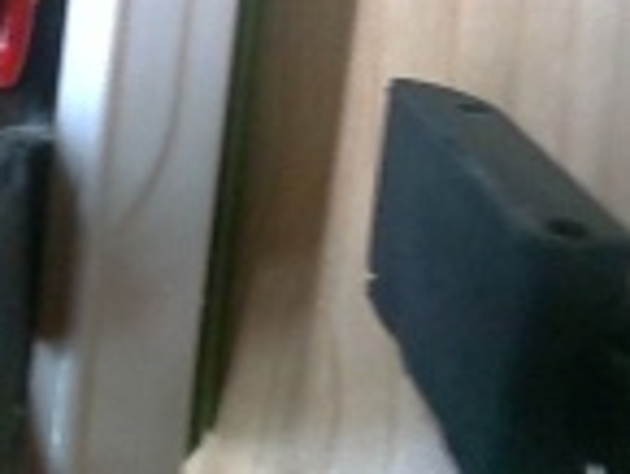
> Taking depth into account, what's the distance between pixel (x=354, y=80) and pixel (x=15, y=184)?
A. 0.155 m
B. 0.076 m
B. 0.076 m
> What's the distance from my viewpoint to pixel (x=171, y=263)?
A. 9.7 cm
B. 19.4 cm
A. 9.7 cm
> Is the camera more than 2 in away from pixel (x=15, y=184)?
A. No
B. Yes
B. Yes
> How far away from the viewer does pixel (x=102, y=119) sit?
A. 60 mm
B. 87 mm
B. 87 mm
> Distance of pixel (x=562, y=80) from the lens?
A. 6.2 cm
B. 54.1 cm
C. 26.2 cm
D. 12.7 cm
D. 12.7 cm
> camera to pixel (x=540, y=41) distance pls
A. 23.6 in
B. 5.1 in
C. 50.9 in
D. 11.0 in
B. 5.1 in
